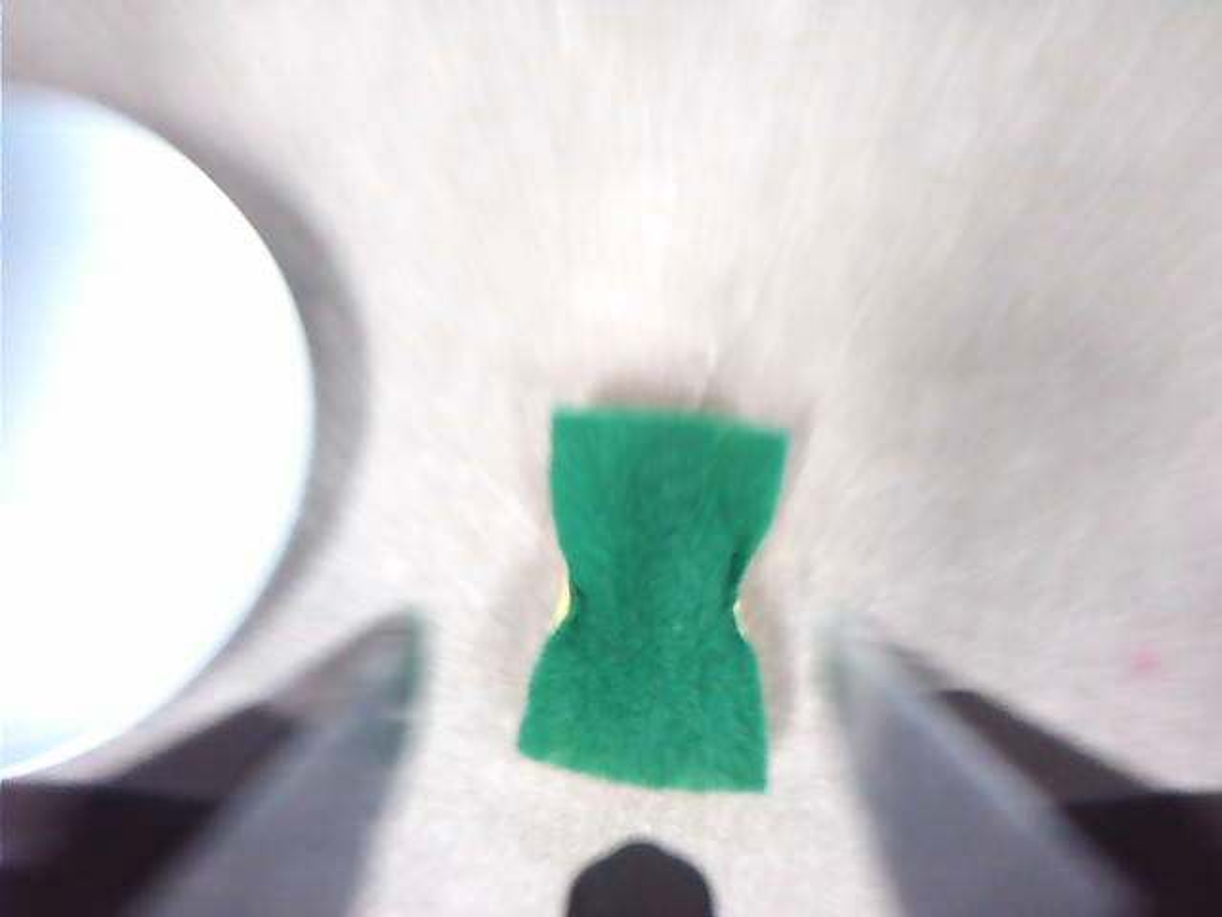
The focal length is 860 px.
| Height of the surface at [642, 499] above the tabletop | 2.0 centimeters. |
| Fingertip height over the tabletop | 12.9 centimeters. |
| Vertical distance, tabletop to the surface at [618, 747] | 1.9 centimeters. |
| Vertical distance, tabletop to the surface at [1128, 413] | 0.0 centimeters. |
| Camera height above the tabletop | 26.5 centimeters. |
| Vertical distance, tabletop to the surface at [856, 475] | 0.0 centimeters. |
